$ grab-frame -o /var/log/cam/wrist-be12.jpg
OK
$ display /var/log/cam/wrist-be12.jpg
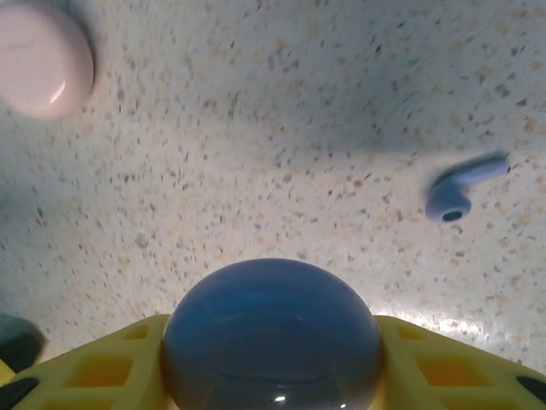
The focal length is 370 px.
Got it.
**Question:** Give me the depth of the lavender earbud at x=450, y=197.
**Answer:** 130 mm

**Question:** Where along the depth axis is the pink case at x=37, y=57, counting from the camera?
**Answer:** 149 mm

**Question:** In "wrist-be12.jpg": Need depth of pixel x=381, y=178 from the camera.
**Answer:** 145 mm

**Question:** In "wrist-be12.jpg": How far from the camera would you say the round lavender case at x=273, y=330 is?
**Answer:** 68 mm

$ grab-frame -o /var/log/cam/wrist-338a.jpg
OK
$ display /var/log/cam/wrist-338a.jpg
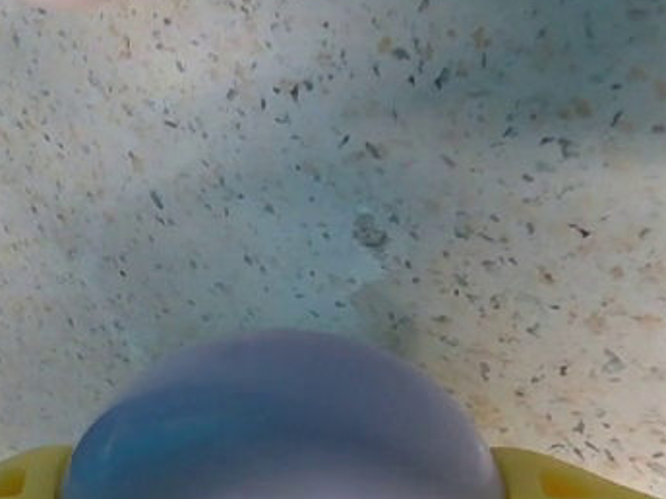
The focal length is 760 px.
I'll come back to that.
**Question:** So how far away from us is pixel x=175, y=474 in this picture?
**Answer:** 69 mm

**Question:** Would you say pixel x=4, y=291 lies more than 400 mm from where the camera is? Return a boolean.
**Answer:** false

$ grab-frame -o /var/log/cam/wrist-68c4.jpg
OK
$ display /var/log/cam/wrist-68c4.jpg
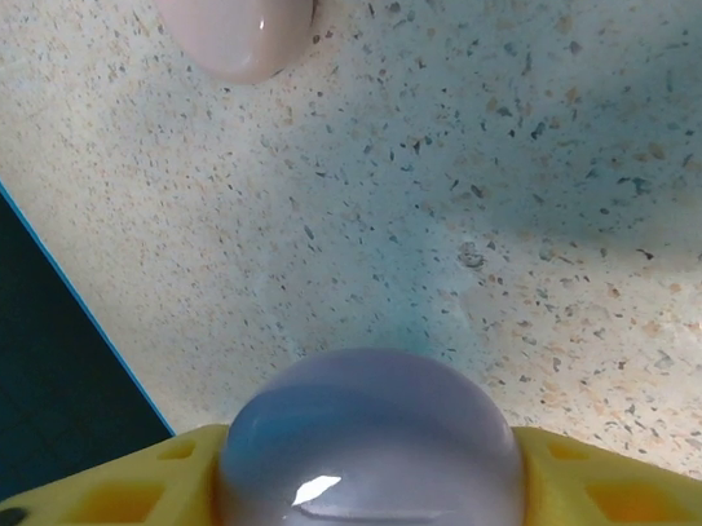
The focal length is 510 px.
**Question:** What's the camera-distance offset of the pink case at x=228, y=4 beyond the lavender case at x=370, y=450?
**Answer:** 48 mm

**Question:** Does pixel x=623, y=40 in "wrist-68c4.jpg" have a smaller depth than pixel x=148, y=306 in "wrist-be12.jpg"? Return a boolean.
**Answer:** true

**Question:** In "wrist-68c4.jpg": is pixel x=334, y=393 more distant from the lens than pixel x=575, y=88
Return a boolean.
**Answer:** false

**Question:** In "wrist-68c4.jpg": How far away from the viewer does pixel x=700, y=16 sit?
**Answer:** 77 mm

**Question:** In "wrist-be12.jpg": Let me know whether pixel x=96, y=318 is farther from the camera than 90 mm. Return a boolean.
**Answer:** true

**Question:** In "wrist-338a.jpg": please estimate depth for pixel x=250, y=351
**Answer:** 76 mm

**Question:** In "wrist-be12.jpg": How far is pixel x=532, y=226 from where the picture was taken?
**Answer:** 135 mm

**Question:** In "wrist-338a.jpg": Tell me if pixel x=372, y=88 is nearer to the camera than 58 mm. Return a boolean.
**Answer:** false

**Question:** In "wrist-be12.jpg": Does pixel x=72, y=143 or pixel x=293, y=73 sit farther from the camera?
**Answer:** pixel x=72, y=143

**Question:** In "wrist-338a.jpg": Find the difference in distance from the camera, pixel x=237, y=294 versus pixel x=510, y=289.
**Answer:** 52 mm

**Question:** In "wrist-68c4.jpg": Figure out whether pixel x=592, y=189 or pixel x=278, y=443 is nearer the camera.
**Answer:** pixel x=278, y=443

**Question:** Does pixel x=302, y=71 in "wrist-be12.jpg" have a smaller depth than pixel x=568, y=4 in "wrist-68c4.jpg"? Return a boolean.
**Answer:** false

